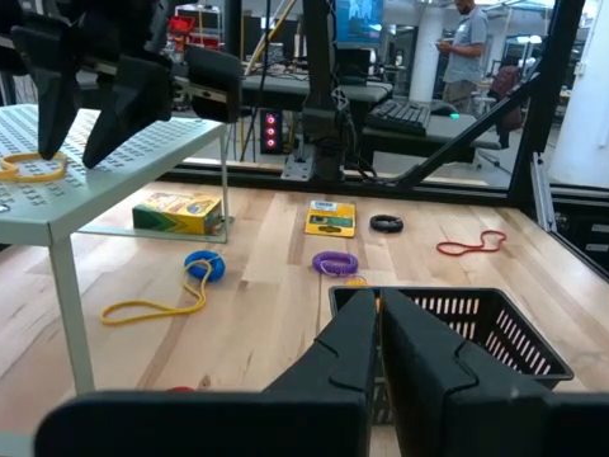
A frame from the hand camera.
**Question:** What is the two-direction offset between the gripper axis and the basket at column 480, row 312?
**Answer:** Right 11.6 cm, then down 14.1 cm.

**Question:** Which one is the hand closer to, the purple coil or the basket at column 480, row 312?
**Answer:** The basket.

